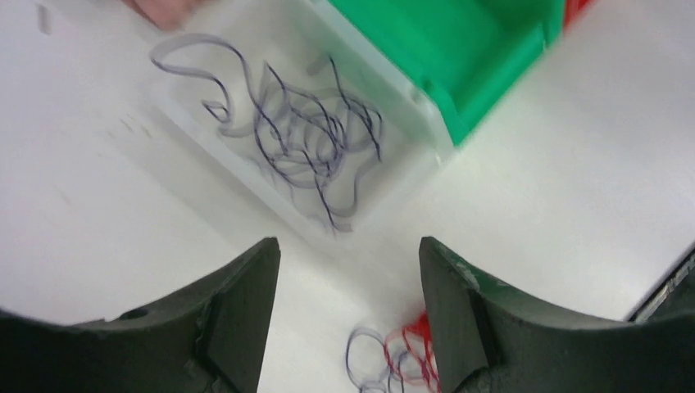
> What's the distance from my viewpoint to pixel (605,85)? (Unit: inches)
about 12.2 in
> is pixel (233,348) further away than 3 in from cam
yes
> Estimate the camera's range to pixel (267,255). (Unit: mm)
about 126 mm
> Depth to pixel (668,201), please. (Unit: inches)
about 12.8 in
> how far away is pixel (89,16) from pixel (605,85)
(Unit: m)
about 0.438 m
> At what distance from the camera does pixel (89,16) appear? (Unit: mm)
about 281 mm
